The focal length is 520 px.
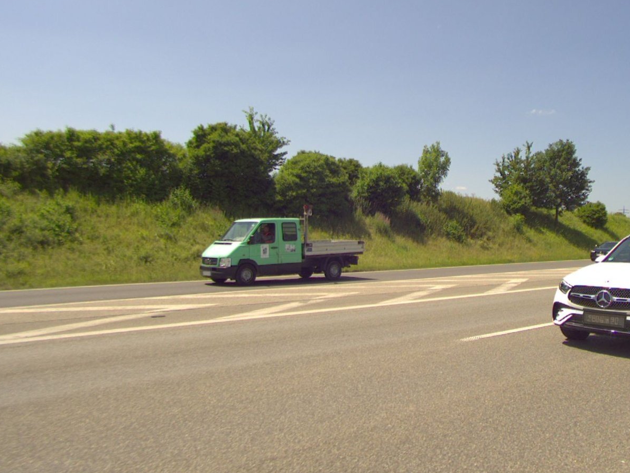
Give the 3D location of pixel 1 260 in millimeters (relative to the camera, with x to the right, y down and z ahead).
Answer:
(-10519, 790, 19232)

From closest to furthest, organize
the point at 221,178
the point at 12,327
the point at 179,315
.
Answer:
the point at 12,327, the point at 179,315, the point at 221,178

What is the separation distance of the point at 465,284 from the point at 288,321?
350 inches

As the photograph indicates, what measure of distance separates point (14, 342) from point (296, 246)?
10647 millimetres

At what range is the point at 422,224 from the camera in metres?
36.0

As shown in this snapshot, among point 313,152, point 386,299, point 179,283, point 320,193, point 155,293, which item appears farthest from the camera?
point 313,152

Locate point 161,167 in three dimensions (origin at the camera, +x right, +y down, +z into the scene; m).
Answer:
(-7.94, -3.46, 28.68)

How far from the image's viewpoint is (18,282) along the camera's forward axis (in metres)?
18.3

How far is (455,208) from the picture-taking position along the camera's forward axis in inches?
1612

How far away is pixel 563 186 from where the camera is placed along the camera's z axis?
170 ft

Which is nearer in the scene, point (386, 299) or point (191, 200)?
point (386, 299)

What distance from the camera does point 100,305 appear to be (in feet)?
38.3

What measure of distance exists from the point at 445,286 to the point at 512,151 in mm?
38638

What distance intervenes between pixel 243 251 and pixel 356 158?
22.5 meters

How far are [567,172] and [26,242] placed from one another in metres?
44.4

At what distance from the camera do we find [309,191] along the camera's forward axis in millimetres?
31000

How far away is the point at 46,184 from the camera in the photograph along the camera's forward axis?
25.4 m

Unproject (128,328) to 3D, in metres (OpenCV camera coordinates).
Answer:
(-2.94, 1.41, 8.79)

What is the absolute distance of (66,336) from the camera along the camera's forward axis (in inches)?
319

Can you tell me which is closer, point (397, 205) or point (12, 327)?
point (12, 327)

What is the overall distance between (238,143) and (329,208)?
7.43 meters

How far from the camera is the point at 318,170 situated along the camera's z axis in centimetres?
3151
